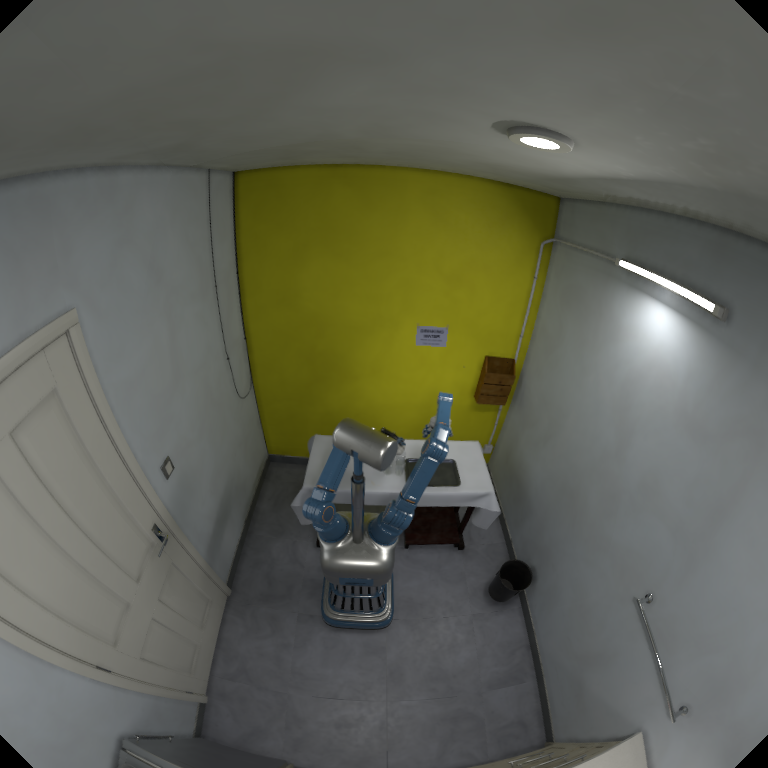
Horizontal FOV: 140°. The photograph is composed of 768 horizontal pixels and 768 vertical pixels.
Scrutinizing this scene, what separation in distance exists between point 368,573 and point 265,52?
5.477 feet

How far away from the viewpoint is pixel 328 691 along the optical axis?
1.223 metres

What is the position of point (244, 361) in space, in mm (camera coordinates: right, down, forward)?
(-1039, -168, 2175)

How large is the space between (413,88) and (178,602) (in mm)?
2159

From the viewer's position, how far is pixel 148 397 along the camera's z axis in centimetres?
108.0

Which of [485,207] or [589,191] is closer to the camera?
[589,191]

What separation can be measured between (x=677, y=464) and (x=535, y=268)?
1.544 metres

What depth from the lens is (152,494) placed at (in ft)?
3.462

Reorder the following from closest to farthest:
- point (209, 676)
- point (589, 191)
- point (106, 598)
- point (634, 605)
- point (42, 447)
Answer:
point (42, 447) < point (106, 598) < point (634, 605) < point (589, 191) < point (209, 676)

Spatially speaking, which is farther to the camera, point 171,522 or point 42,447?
point 171,522

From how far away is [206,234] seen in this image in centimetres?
139.6

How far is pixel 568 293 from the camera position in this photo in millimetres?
1644

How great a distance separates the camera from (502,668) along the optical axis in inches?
53.03

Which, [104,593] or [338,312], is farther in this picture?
[338,312]

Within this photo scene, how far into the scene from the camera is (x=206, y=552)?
1497 mm

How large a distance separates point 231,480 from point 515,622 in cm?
227.4

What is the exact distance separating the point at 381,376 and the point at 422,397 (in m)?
0.375

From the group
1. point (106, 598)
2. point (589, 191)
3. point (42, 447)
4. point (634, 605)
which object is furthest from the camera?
point (589, 191)

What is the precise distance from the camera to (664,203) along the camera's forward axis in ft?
2.227

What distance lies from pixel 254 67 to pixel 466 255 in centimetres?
176.4

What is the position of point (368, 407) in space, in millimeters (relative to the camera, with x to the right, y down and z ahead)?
(-124, 188, 2501)

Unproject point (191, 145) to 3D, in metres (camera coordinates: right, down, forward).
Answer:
(-0.643, -0.796, 0.689)

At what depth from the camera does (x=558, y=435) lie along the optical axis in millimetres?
1727
